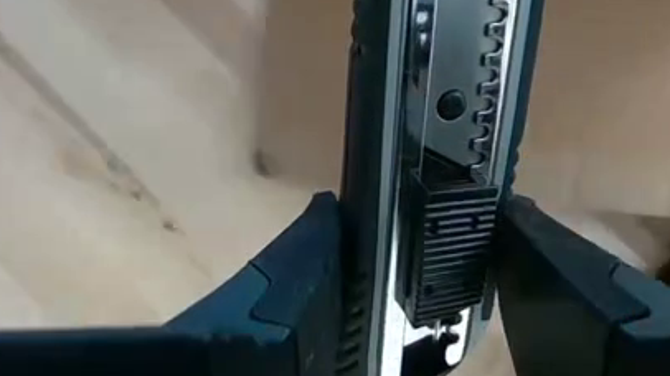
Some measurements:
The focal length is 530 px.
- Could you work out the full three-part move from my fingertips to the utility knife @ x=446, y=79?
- For the tool tip to get to the utility knife @ x=446, y=79, move it 0.001 m to the right, 0.033 m up and 0.012 m back.
